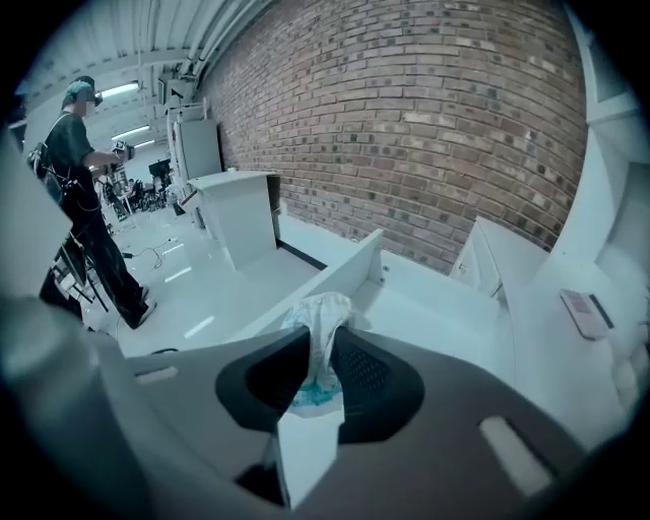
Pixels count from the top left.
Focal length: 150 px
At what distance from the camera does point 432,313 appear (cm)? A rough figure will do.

roughly 26 centimetres

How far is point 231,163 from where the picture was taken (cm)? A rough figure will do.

roughly 170 centimetres

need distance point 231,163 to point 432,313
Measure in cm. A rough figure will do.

roughly 248 centimetres

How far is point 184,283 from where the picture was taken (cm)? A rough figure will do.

roughly 109 centimetres

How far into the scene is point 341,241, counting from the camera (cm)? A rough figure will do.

roughly 109 centimetres

